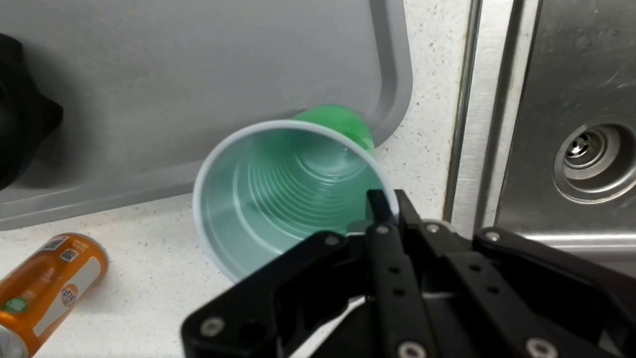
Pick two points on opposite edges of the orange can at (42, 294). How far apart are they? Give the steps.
Actual span: about 5.3 cm
Opposite edges: (14, 270), (66, 315)
Span in the image = sqrt((66 - 14)^2 + (315 - 270)^2) = 69 px
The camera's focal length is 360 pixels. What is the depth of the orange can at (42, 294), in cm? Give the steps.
Distance from the camera = focal length * actual span / span in the image = 360 * 5.3 / 69 = 27.7 cm
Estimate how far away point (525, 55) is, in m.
0.27
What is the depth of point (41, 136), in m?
0.25
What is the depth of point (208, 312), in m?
0.09
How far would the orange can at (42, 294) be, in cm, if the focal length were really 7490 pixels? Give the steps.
Distance from the camera = focal length * actual span / span in the image = 7490 * 5.3 / 69 = 575.3 cm
